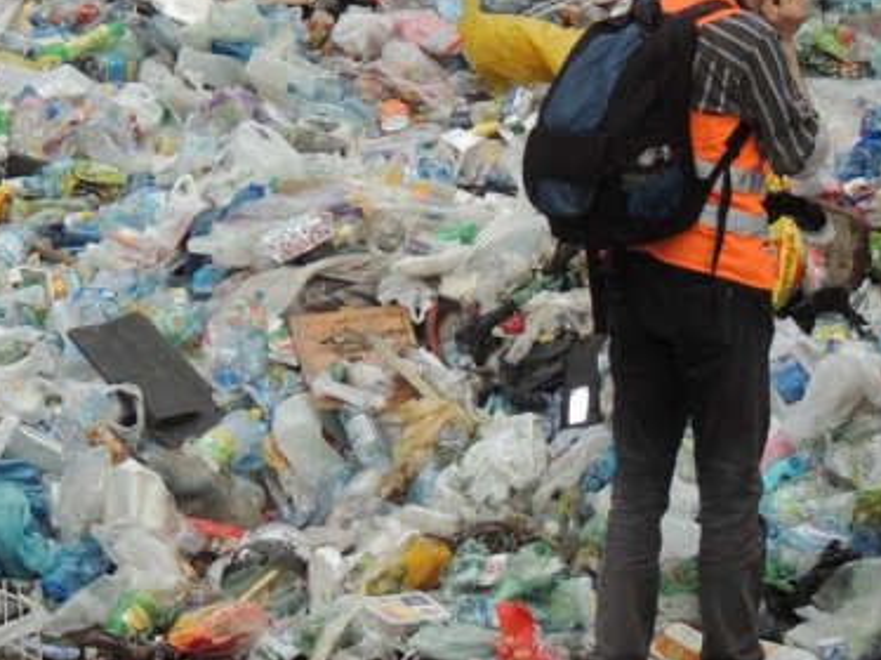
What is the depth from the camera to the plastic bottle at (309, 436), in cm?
600.4
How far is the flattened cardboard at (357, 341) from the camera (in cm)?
633.2
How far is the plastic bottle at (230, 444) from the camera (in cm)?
603.9
